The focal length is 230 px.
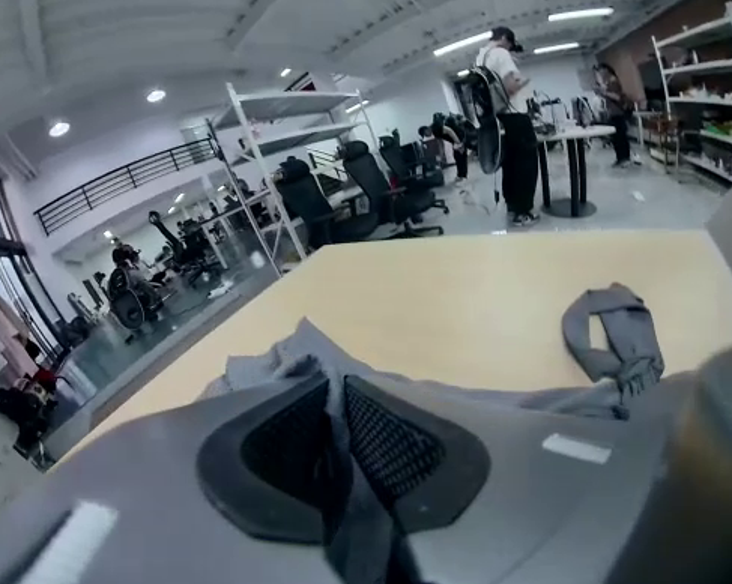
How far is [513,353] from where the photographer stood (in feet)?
0.66

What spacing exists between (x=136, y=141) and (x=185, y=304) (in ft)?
20.82

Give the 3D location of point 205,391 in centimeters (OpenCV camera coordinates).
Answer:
(-22.0, 14.7, 26.3)

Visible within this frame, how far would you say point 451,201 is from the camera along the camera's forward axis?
2.97 m

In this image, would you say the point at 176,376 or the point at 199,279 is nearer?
the point at 176,376

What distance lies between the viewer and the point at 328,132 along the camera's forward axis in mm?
2285

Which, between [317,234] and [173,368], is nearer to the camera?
[173,368]

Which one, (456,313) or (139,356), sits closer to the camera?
(456,313)

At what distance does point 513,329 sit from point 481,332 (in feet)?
0.11

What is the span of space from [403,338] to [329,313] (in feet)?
0.44

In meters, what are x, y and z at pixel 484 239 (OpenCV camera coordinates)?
(0.221, -0.092, 0.396)

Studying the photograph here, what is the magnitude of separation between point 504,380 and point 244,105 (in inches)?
93.64

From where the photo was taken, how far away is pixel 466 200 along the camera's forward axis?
111.19 inches

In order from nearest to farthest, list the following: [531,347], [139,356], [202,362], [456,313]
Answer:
[531,347], [456,313], [202,362], [139,356]

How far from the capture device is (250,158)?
1.57 m

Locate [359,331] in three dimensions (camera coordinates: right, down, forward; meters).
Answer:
(-0.007, 0.052, 0.300)

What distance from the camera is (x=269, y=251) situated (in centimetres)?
226.0

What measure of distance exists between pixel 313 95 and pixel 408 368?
2.76 metres

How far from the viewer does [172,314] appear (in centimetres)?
198.6

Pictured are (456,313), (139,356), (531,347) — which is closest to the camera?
(531,347)

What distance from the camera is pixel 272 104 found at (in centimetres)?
164.8

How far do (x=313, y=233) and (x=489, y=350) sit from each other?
163.1 cm

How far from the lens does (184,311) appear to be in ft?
6.41
